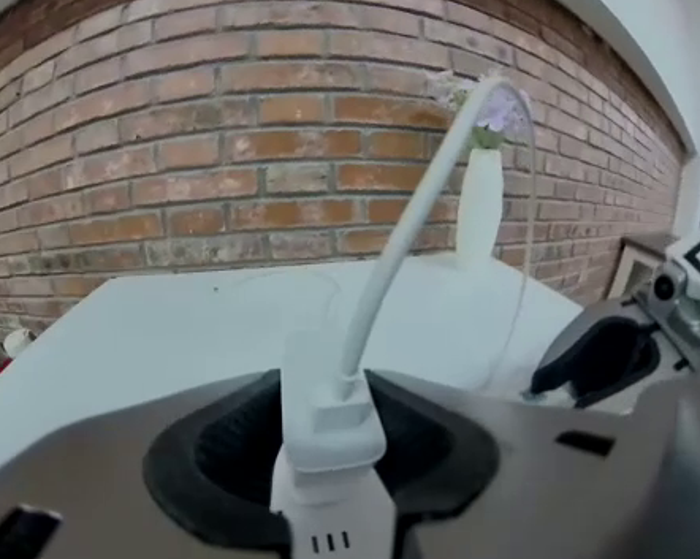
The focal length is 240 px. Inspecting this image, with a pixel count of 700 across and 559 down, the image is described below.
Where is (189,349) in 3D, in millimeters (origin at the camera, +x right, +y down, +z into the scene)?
(-175, 82, 228)

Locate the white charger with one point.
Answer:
[325, 387]

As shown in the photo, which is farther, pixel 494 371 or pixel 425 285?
pixel 425 285

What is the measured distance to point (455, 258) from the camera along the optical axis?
1.579ft

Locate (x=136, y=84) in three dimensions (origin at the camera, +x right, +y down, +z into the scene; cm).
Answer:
(-35.3, -32.6, 23.0)

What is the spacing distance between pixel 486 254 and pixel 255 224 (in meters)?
0.420

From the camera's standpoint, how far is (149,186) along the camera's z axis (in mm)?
313

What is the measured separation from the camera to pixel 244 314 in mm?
295

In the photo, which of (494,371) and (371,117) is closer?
(494,371)

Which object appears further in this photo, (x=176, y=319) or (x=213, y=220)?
(x=213, y=220)

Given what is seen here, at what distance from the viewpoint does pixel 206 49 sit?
0.242m

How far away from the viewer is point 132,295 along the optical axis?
30.9 cm

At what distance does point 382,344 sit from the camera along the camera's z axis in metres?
0.261

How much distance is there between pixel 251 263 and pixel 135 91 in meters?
0.384

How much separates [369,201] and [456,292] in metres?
0.216

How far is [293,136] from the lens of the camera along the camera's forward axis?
345mm

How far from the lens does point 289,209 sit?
395 millimetres

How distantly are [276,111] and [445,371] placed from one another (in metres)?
0.429
